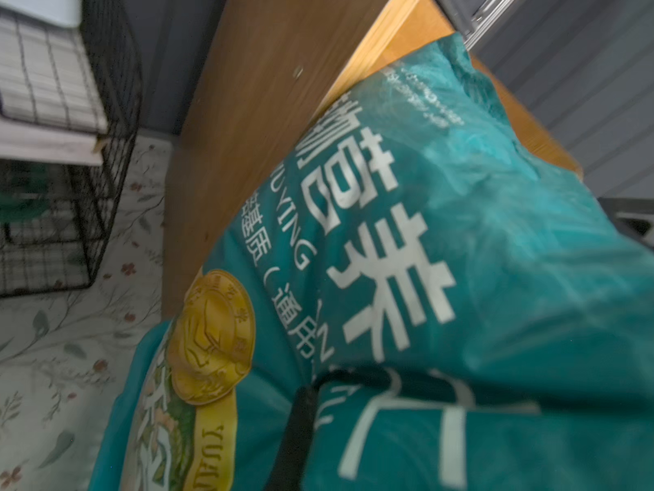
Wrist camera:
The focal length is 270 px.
Q: Which one is closer to the lens, the spot at pixel [332, 473] or the spot at pixel [149, 312], in this image?
A: The spot at pixel [332, 473] sits closer.
Q: Which is farther away in this picture, the spot at pixel [237, 45] or the spot at pixel [62, 315]?
A: the spot at pixel [62, 315]
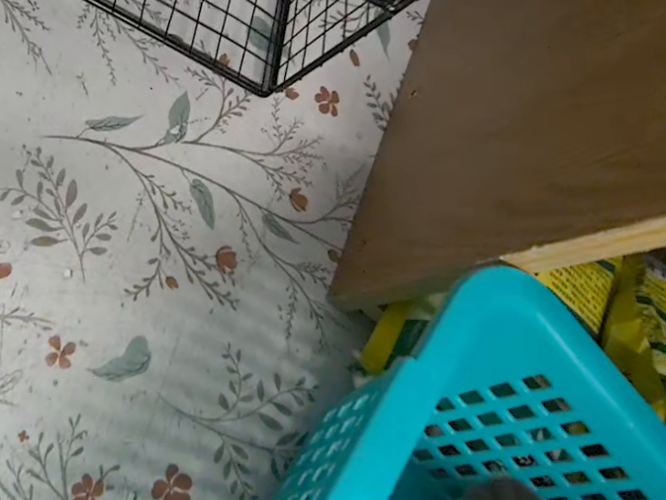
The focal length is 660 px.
Q: Which one is closer to the lens, the spot at pixel [559, 324] or the spot at pixel [473, 115], in this image?
A: The spot at pixel [559, 324] sits closer.
Q: Which is farther away in this picture, the spot at pixel [643, 319] or the spot at pixel [662, 433]?
A: the spot at pixel [643, 319]
